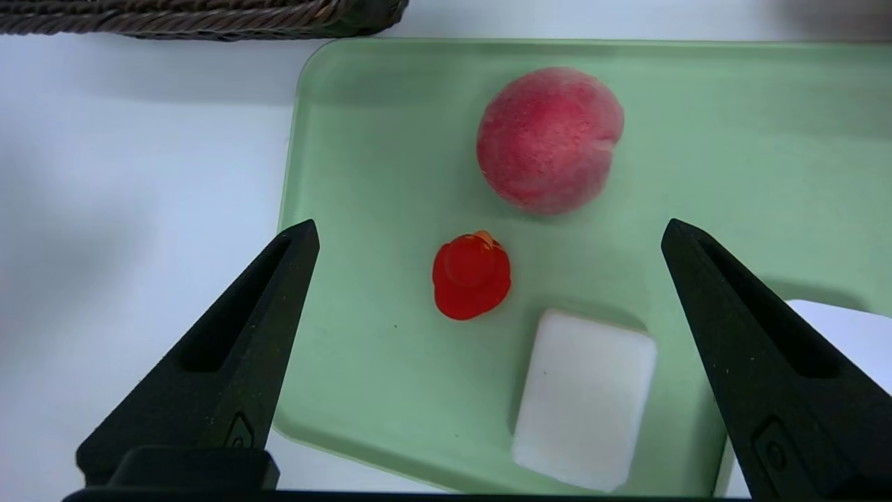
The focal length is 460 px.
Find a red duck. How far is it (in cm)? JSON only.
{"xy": [472, 275], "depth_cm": 24.1}
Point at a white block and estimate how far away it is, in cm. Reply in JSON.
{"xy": [585, 397], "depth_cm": 23.1}
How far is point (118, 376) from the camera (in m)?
0.361
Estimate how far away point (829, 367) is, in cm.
8.0
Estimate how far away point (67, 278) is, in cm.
38.6
